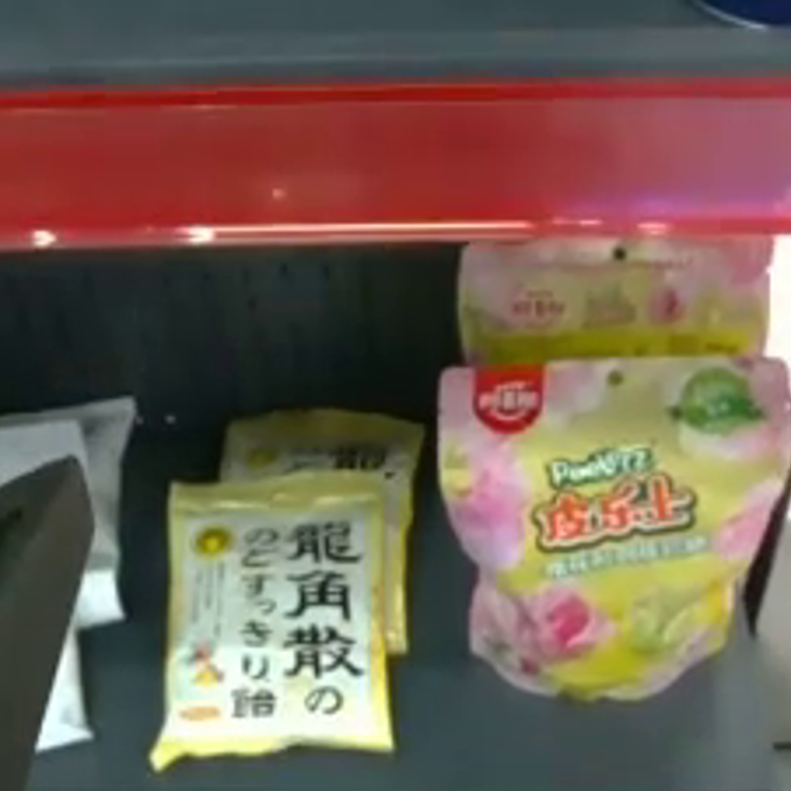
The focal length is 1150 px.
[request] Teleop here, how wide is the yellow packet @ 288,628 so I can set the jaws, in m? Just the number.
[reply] 0.127
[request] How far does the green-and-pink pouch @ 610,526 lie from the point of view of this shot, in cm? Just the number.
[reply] 58.1
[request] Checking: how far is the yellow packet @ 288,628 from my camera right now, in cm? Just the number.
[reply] 66.5
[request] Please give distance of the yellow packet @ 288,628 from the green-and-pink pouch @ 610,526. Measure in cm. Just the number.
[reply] 20.2
